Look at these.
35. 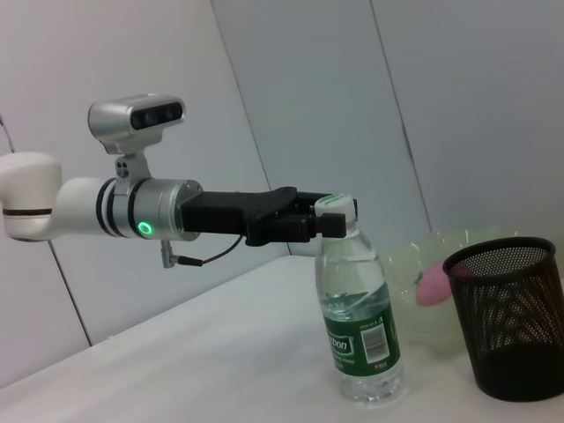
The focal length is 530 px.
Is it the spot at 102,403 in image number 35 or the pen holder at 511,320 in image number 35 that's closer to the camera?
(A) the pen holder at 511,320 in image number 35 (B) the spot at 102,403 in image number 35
(A) the pen holder at 511,320 in image number 35
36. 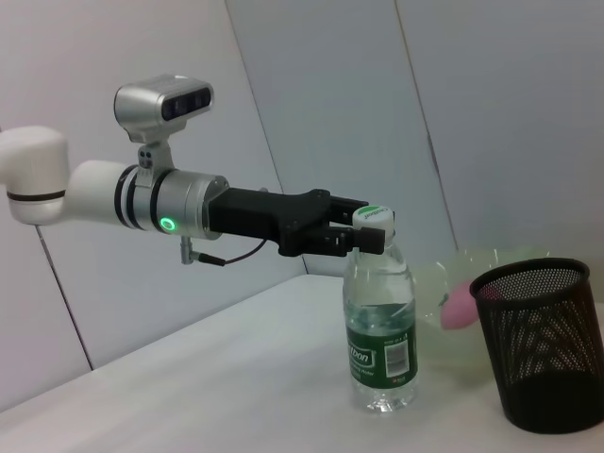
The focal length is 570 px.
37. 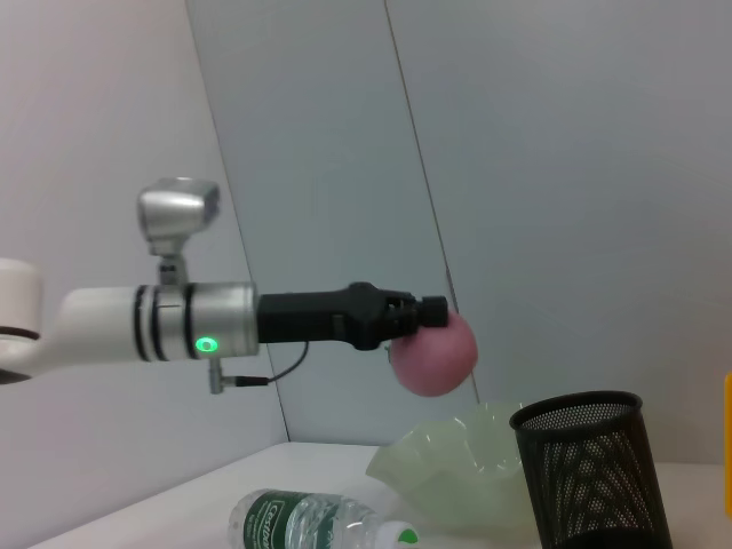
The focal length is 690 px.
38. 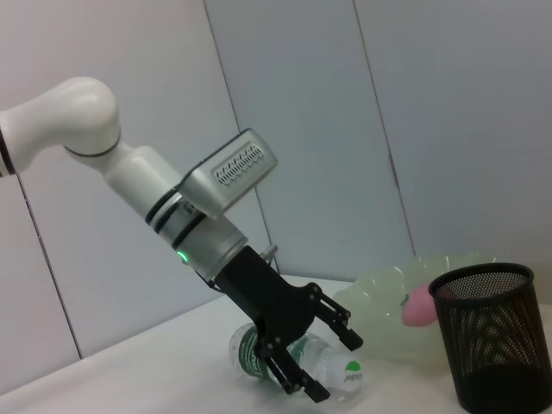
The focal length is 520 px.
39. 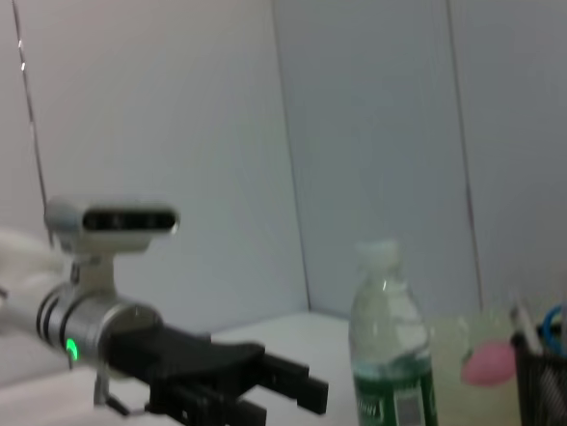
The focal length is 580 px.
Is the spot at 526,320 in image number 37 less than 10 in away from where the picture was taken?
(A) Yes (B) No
(B) No
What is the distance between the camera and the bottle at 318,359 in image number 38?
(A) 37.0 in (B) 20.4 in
(B) 20.4 in
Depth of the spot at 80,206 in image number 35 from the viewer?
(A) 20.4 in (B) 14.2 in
(A) 20.4 in
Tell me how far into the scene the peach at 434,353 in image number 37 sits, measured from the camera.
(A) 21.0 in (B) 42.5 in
(A) 21.0 in
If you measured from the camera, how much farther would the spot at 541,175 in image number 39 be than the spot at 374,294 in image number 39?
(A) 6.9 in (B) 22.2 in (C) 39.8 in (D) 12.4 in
(A) 6.9 in
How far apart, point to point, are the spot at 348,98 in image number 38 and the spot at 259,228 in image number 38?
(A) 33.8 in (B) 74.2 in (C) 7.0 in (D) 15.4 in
(D) 15.4 in
